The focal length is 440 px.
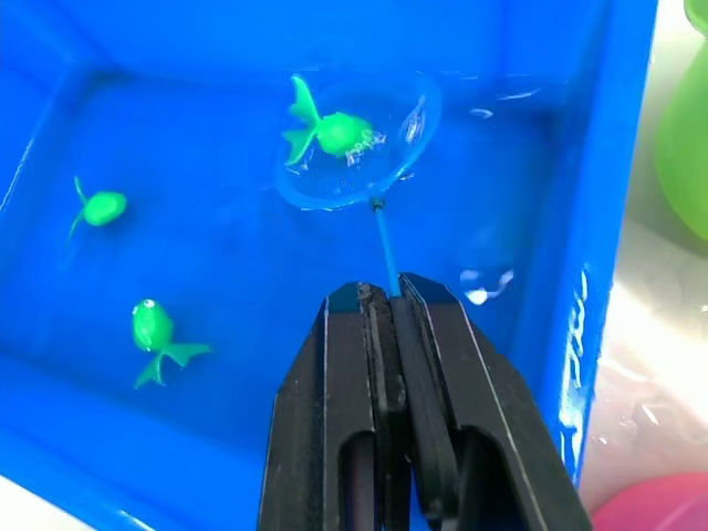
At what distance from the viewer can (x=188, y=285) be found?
20.0 centimetres

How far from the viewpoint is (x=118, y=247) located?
22.1cm

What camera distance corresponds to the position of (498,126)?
0.179 metres

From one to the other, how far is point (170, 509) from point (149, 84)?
0.754 feet

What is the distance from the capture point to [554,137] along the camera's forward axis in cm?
17.2

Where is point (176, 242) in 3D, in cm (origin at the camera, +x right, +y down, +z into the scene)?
(-8.6, -0.9, 21.0)

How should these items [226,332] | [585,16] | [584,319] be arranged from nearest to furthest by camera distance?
[584,319], [585,16], [226,332]

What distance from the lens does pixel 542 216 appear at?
0.549ft

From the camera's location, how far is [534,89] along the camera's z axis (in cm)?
17.7

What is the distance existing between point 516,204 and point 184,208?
6.08 inches

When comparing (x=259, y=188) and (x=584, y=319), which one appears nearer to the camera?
(x=584, y=319)

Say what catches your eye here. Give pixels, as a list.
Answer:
- net (356, 143)

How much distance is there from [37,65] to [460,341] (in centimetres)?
27.9

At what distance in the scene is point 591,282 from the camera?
98 millimetres

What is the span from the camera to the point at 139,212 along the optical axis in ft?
0.733

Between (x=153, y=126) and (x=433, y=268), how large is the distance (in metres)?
0.177

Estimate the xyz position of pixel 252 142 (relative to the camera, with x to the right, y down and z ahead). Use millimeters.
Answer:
(-49, -58, 212)

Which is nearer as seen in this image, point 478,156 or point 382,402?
point 382,402
